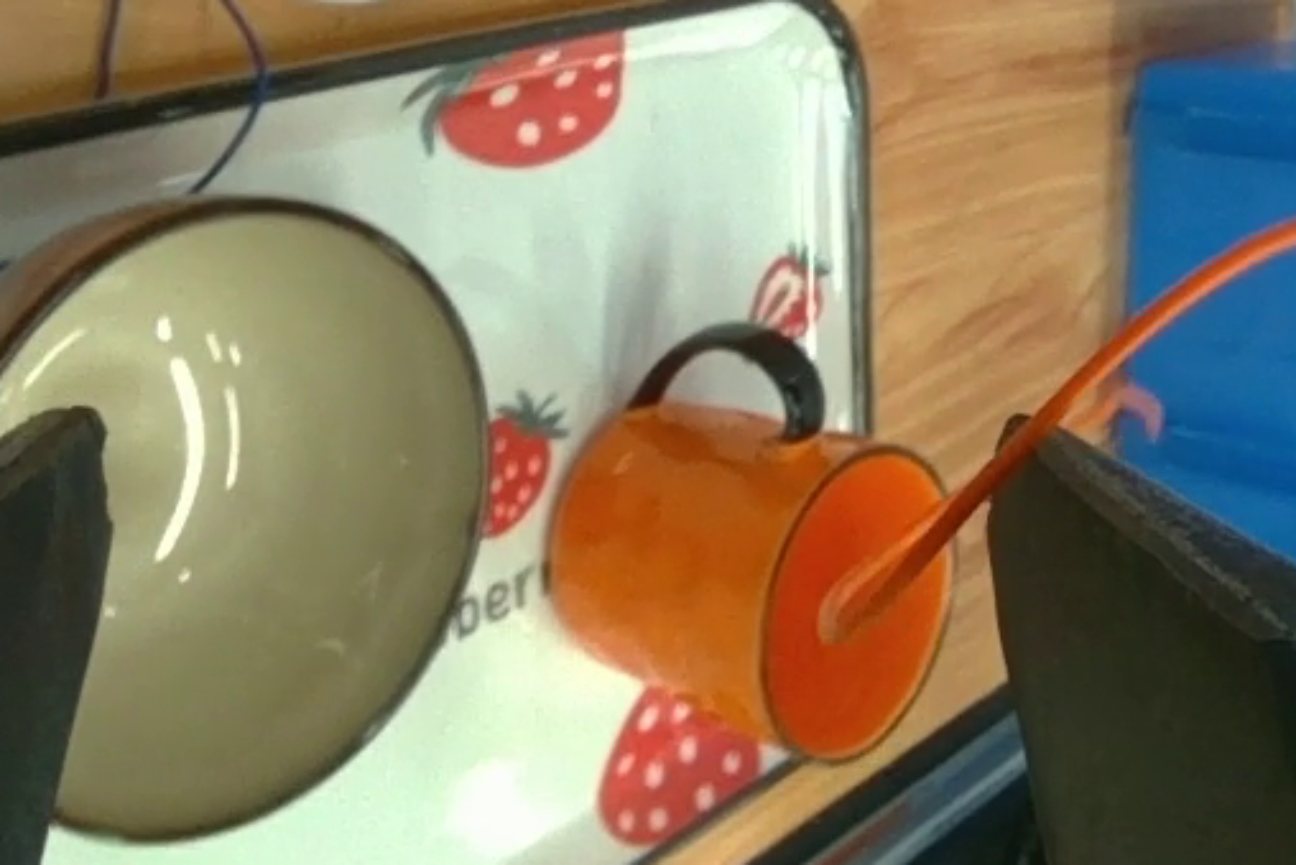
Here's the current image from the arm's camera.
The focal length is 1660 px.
lens-to-orange mug at x=730, y=511 distance:
441 millimeters
the orange mug at x=730, y=511 width estimate:
115 millimeters
depth at the strawberry-print tray at x=605, y=162:
480 millimeters
line length the strawberry-print tray at x=605, y=162 to the orange mug at x=730, y=511:
107 millimeters
